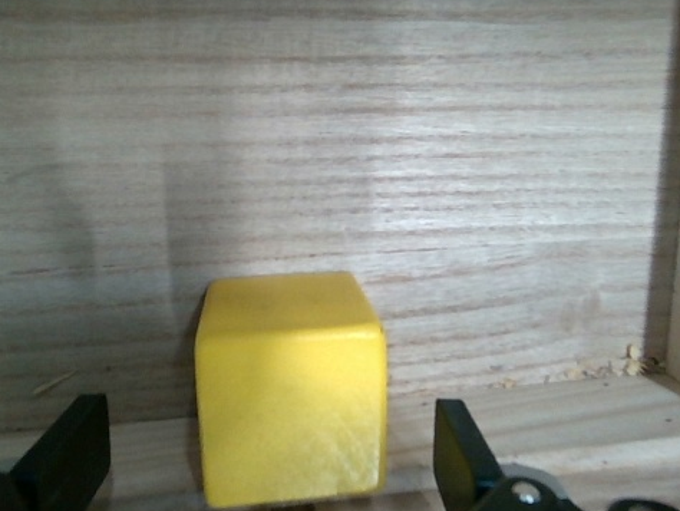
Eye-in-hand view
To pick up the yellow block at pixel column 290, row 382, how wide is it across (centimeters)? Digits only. 5.0
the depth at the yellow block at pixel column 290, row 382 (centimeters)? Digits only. 14.4
